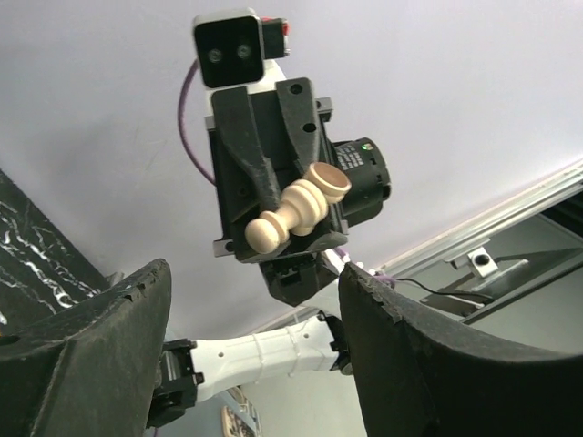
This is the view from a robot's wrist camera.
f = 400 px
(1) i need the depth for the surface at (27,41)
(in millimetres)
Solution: It's 522 mm away.
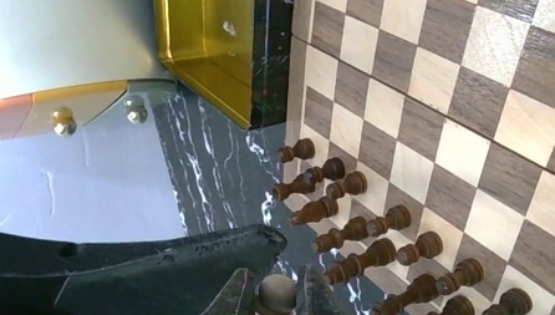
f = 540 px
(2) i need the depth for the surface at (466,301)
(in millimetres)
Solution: It's 303 mm away.
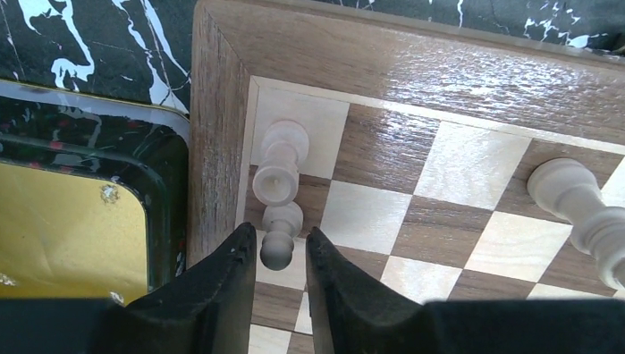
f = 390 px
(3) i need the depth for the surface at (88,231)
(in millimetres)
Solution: It's 194 mm away.
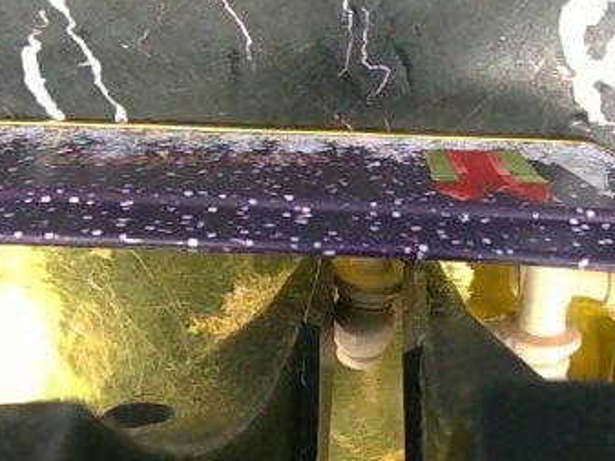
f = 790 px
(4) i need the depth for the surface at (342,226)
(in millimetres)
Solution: It's 111 mm away.
